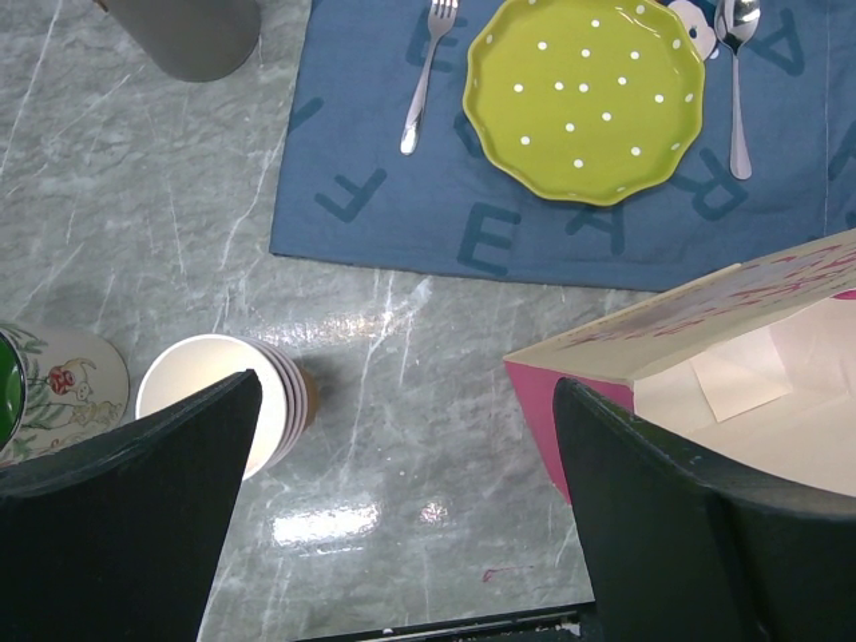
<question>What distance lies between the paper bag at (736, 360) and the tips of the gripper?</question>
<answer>0.374 metres</answer>
